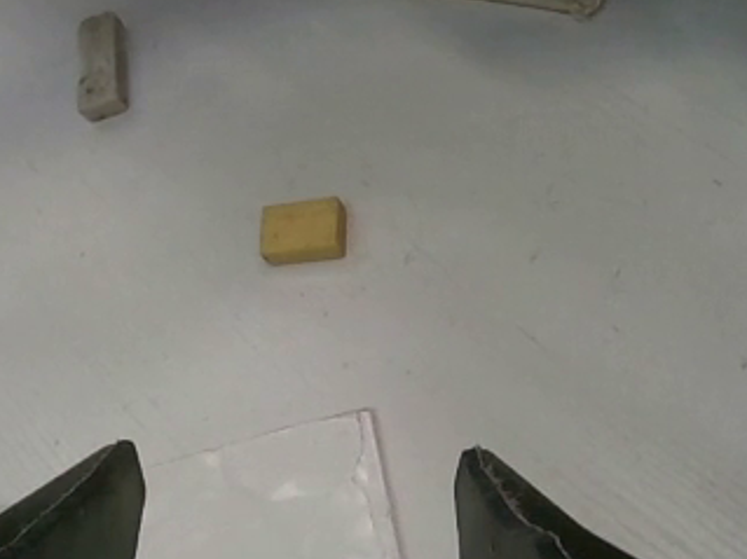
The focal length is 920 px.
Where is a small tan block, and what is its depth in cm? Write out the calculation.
Location: (300, 232)
Edges: (261, 236), (345, 227)
Size in pixels = √((345 - 261)² + (236 - 227)²) = 84 px
True size ≈ 3.4 cm
Depth = focal length · true size / size in pixels = 920 · 3.4 / 84 = 37.2 cm
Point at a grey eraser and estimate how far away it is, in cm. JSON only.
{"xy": [104, 33], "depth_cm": 43.5}
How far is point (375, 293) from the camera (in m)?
0.353
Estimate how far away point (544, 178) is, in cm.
34.6
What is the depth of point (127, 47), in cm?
44.3
